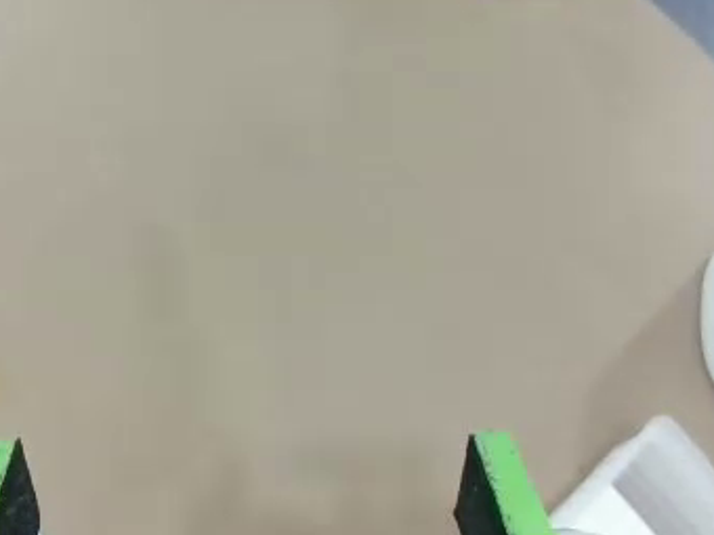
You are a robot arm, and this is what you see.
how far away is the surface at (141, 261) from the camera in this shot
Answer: roughly 49.4 centimeters
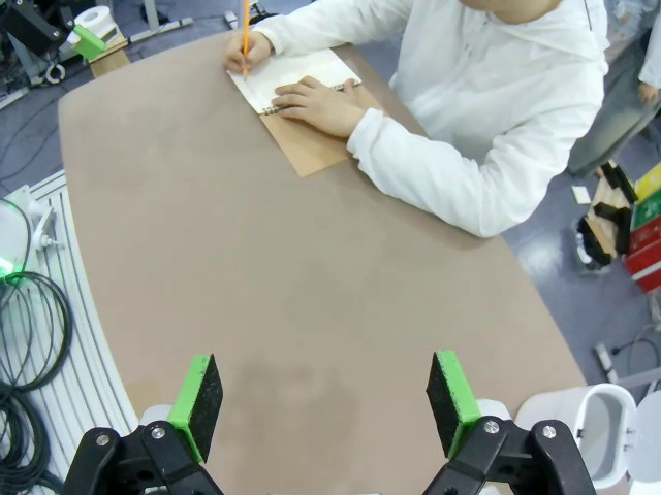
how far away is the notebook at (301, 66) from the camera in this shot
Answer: roughly 64.2 centimeters
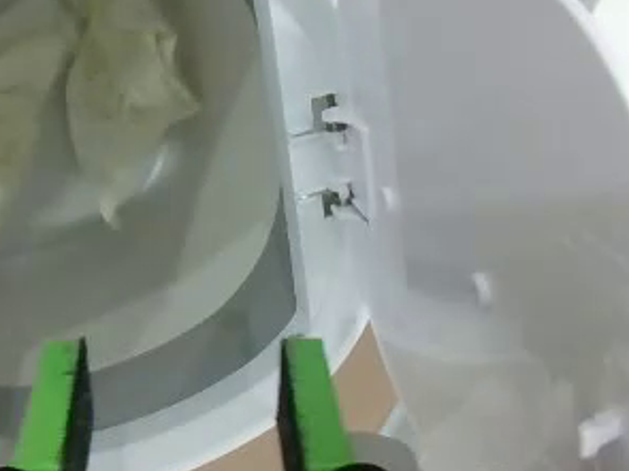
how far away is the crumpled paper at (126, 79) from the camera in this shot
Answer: roughly 26.1 centimeters
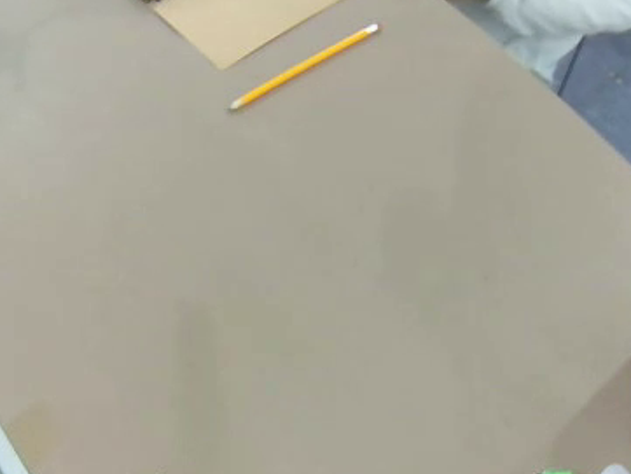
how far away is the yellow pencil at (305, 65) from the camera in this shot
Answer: roughly 61.0 centimeters
